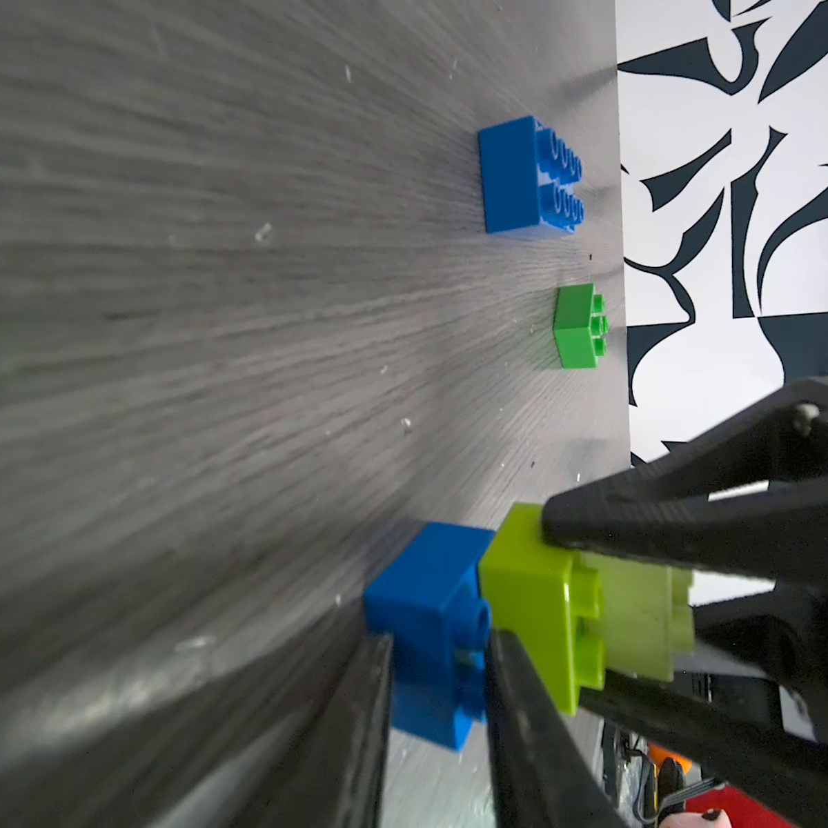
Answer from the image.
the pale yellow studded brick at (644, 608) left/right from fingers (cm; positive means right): 4.4
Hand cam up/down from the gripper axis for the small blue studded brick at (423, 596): up
